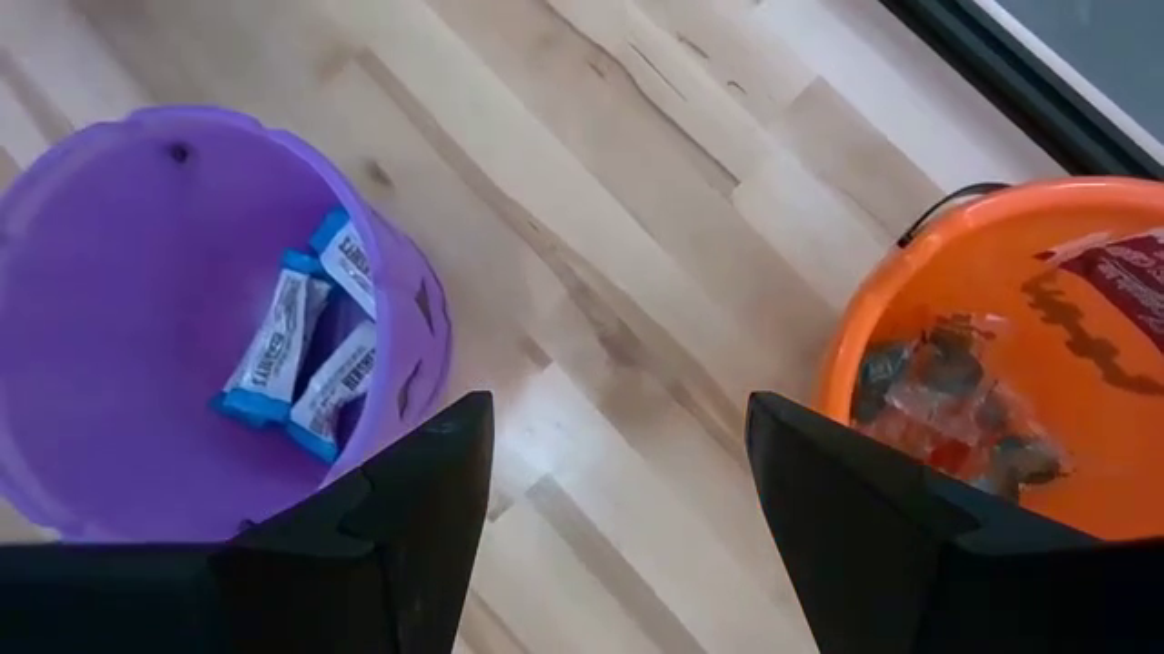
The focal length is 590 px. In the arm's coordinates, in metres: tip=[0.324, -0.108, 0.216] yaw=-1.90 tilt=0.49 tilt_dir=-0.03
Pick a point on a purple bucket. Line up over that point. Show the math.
Purple bucket: pixel (155, 215)
Going straight down, the gripper lands at: (662, 400)
Offset right in the picture ≈ -0.232 m
Offset up in the picture ≈ 0.086 m
Picture right, in the arm's axes = (cos(yaw), sin(yaw)) = (cos(-1.90), sin(-1.90)) = (-0.323, -0.946)
Picture up, in the arm's axes = (-sin(yaw), cos(yaw)) = (0.946, -0.323)
Move = offset right · picture right + offset up · picture up = -0.232 · (-0.323, -0.946) + 0.086 · (0.946, -0.323) = (0.156, 0.192) m
Target = tip + move = (0.324, -0.108) + (0.156, 0.192) = (0.480, 0.084) m
Length of the move = √(0.156² + 0.192²) = 0.247 m
Lined up before moving (within 0.02 m)? 0.247 ≥ 0.02, so no
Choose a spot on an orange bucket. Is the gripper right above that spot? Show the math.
Orange bucket: pixel (1077, 356)
Going straight down, the gripper lands at: (662, 400)
Offset right in the picture ≈ 0.188 m
Offset up in the picture ≈ 0.022 m
Picture right, in the arm's axes = (cos(yaw), sin(yaw)) = (cos(-1.90), sin(-1.90)) = (-0.323, -0.946)
Picture up, in the arm's axes = (-sin(yaw), cos(yaw)) = (0.946, -0.323)
Move = offset right · picture right + offset up · picture up = 0.188 · (-0.323, -0.946) + 0.022 · (0.946, -0.323) = (-0.040, -0.185) m
Target = tip + move = (0.324, -0.108) + (-0.040, -0.185) = (0.284, -0.293) m
Length of the move = √((-0.040)² + (-0.185)²) = 0.189 m
Lined up (within 0.02 m)? 0.189 ≥ 0.02, so no
